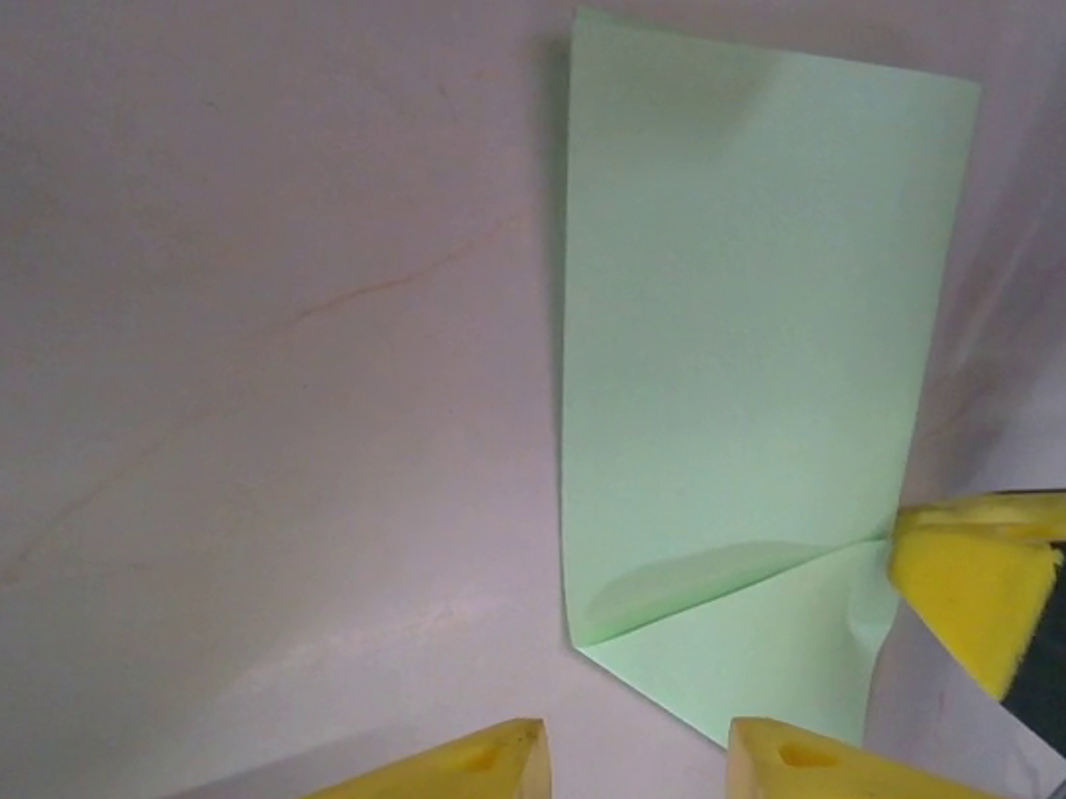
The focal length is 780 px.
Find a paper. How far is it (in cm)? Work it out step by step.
Position in the image: (762, 197)
Edges: (671, 711), (777, 54)
Size in the image = √((777 − 671)² + (711 − 54)²) = 665 px
Physical size ≈ 12.9 cm
Depth = focal length × physical size ÷ size in the image = 780 × 12.9 ÷ 665 = 15.1 cm
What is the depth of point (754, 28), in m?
0.132
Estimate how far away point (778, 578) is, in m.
0.178
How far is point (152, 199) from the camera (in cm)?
8.0
